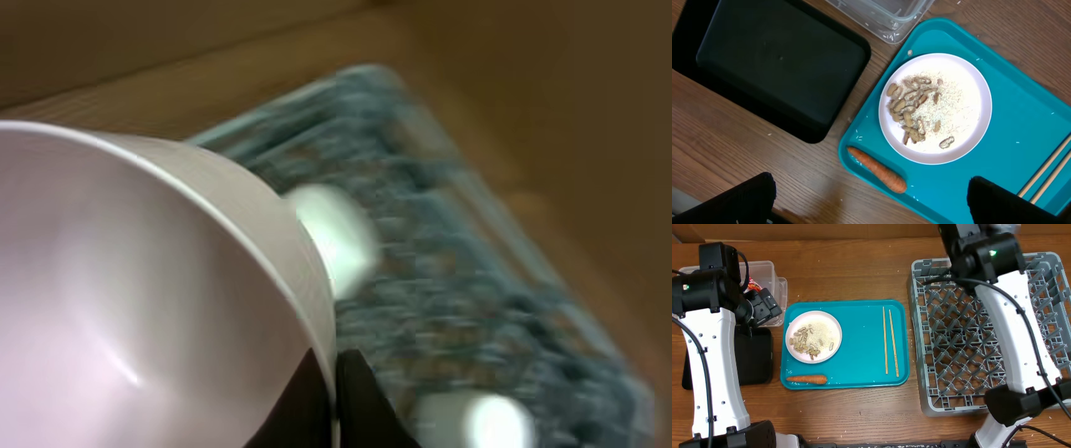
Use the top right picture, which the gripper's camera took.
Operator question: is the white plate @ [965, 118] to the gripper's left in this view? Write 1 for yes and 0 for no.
0

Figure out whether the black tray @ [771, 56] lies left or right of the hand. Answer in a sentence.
In this image, the black tray @ [771, 56] sits on the gripper's left.

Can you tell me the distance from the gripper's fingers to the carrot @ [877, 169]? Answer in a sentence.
The distance separating the carrot @ [877, 169] from the fingertips is 263 mm.

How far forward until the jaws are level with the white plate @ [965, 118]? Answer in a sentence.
Moving straight along its axis, the tool tip reaches the level of the white plate @ [965, 118] after 238 mm.

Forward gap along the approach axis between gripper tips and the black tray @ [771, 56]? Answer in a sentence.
The forward offset of the black tray @ [771, 56] from the gripper's fingertips along the approach axis is 273 mm.

